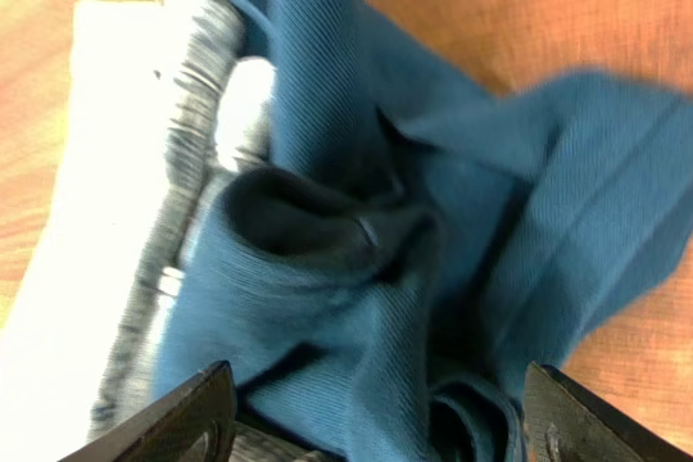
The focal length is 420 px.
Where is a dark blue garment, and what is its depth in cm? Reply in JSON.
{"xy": [462, 218], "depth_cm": 15.5}
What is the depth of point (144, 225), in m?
0.167
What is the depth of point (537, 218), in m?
0.136
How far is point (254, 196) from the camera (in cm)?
12.0
